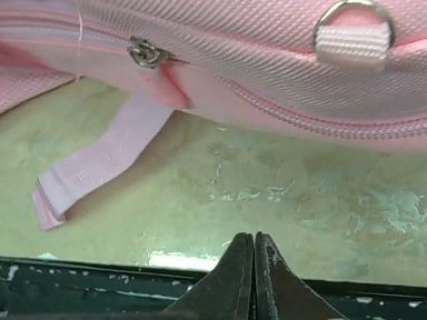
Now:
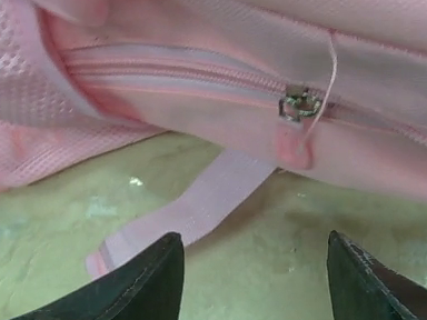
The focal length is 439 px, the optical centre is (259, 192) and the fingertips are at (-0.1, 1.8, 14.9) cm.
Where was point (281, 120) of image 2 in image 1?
[139, 67]
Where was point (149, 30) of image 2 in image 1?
out of view
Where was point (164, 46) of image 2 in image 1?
out of view
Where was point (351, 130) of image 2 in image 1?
[203, 74]
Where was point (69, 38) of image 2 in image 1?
out of view
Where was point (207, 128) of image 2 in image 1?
[102, 73]
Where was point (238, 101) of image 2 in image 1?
[104, 50]
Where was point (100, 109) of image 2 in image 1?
[1, 59]
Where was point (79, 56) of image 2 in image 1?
out of view
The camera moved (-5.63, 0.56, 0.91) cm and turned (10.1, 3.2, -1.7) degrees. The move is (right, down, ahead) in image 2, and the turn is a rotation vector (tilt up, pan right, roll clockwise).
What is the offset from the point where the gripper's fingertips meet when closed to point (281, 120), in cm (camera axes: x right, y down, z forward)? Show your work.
In image 1: (139, 67)
Lens distortion: small
With the camera's turn undone = (139, 67) rotated by (-10.1, -3.2, 1.7) degrees = (119, 142)
Disparity in x = 119 - 281 = -162 px
Pixels from centre = 119 - 259 = -140 px
Depth = (focal length × move right - pixels from centre × move ahead) / disparity = (439 × (-5.63) - (-140) × 0.91) / (-162) = (-2471.57 - (-127.4)) / (-162) = -2344.17 / (-162) = 14.5 cm
Right of the camera = (x - centre x) × depth / focal length = (281 - 259) × 14.5 / 439 = 0.7 cm
Down from the camera = (y - centre y) × depth / focal length = (120 - 192) × 14.5 / 439 = -2.4 cm
Offset = (right, down, depth) - fingertips = (0.7, -2.4, 14.5) - (-0.1, 1.8, 14.9) = (0.8, -4.2, -0.4) cm
Would closing now pinch that exact spot? no
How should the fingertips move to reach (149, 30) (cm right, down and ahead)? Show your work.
In image 1: out of view, so can't triangulate
Depth ≈ 13.9 cm
Right of the camera = (x - centre x) × depth / focal length = (149 - 259) × 13.9 / 439 = -3.5 cm
Down from the camera = (y - centre y) × depth / focal length = (30 - 192) × 13.9 / 439 = -5.1 cm
Offset = (right, down, depth) - fingertips = (-3.5, -5.1, 13.9) - (-0.1, 1.8, 14.9) = (-3.4, -6.9, -1.0) cm
Would closing now pinch that exact spot? no
